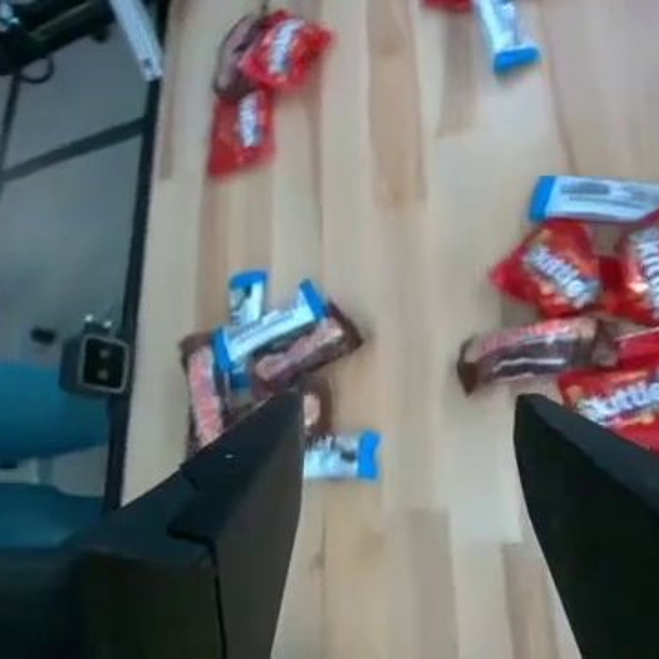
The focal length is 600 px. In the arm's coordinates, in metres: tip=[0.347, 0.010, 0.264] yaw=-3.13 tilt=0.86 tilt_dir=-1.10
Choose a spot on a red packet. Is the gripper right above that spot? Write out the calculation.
Red packet: pixel (548, 273)
Going straight down, the gripper lands at: (607, 520)
Gap right in the picture ≈ -0.010 m
Gap up in the picture ≈ 0.140 m
Picture right, in the arm's axes = (cos(yaw), sin(yaw)) = (cos(-3.13), sin(-3.13)) = (-1.000, -0.012)
Picture up, in the arm's axes = (-sin(yaw), cos(yaw)) = (0.012, -1.000)
Move = gap right × picture right + gap up × picture up = -0.010 × (-1.000, -0.012) + 0.140 × (0.012, -1.000) = (0.012, -0.140) m
Goal = tip + move = (0.347, 0.010) + (0.012, -0.140) = (0.359, -0.130) m
Length of the move = √(0.012² + (-0.140)²) = 0.141 m
Lined up (within 0.02 m)? 0.141 ≥ 0.02, so no
